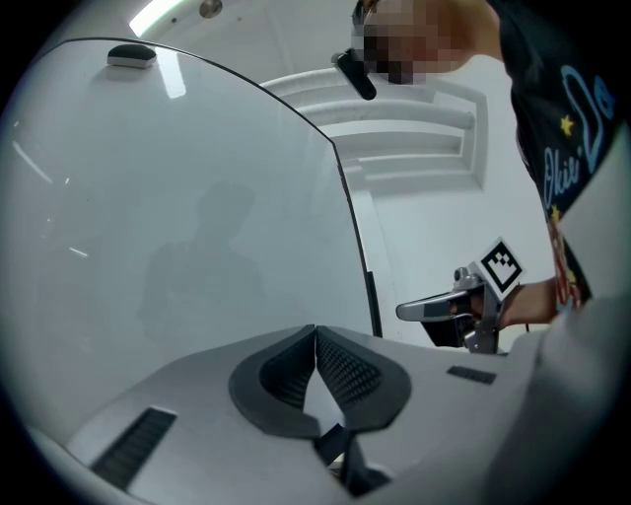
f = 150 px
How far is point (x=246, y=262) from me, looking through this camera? Roughly 18.5cm
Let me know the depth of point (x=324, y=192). Roughly 38.1cm
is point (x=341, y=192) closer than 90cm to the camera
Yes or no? Yes
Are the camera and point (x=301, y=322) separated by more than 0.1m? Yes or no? Yes
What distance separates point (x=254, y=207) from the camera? Roughly 21.5cm
